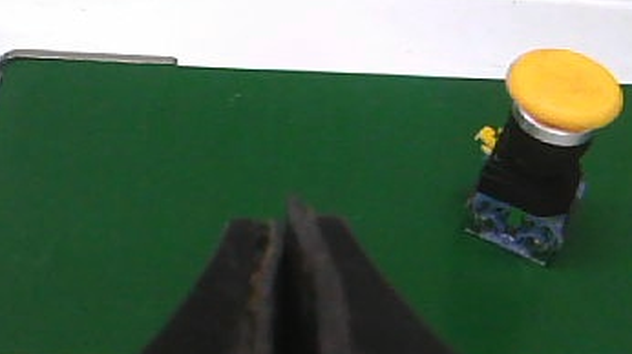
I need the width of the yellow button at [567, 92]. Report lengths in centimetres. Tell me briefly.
4.0 centimetres
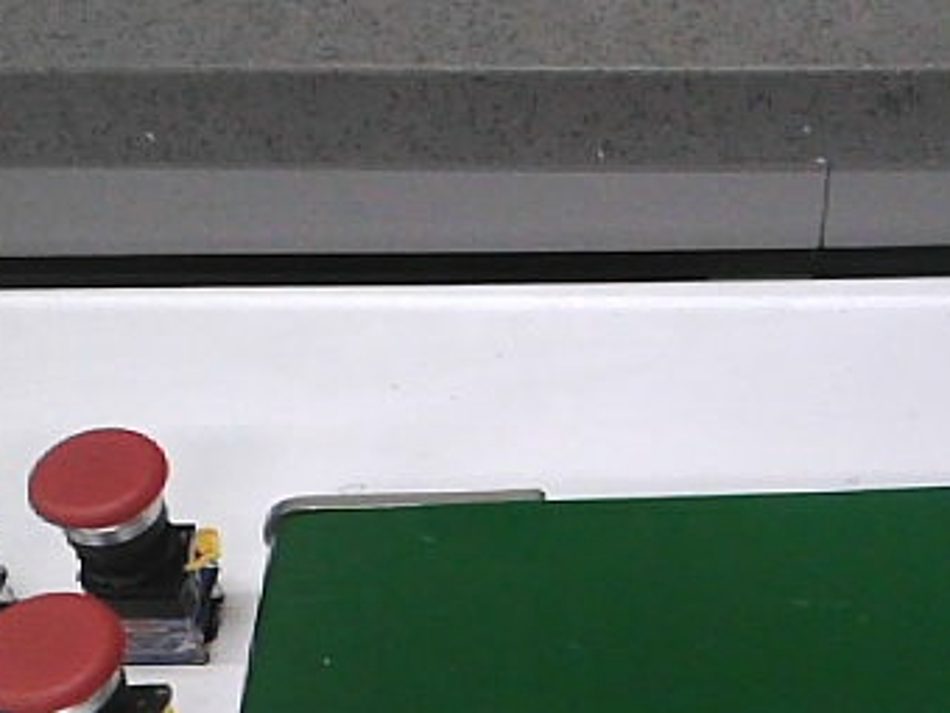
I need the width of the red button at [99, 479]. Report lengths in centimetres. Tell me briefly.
3.7 centimetres
